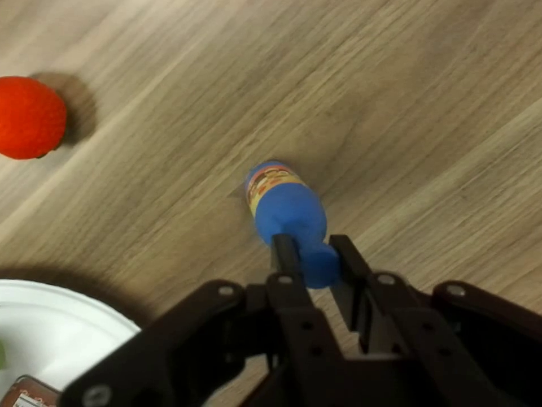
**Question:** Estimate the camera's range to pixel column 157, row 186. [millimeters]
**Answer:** 251 millimeters

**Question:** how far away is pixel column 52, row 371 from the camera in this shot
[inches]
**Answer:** 11.4 inches

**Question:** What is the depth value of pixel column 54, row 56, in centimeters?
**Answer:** 22.2 centimeters

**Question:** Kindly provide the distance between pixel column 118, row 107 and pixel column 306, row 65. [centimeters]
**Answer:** 11.0 centimeters

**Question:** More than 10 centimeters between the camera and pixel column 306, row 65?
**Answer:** yes

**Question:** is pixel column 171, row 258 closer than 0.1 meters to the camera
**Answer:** no

